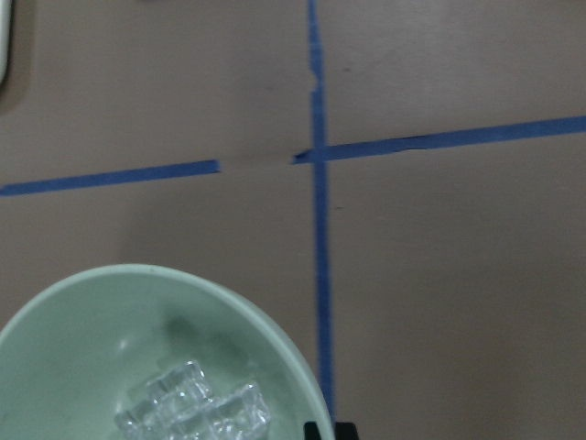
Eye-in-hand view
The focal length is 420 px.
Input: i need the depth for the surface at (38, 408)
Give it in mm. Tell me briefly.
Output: Roughly 190 millimeters from the viewpoint.
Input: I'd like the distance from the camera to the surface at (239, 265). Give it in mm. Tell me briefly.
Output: It's about 289 millimeters away.
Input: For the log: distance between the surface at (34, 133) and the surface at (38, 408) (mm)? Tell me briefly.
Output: It comes to 234 millimeters.
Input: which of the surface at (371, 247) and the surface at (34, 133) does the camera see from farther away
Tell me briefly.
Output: The surface at (34, 133) is the farther one.
